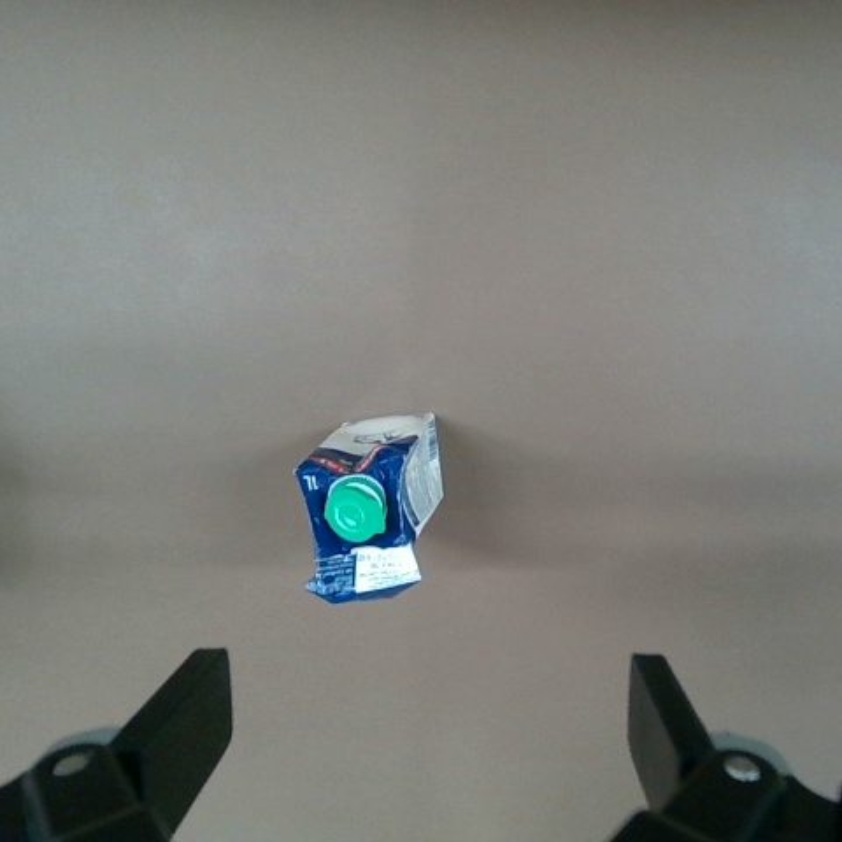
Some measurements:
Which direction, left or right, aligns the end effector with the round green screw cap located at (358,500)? Left
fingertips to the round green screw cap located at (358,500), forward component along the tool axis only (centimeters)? 20.2 centimeters
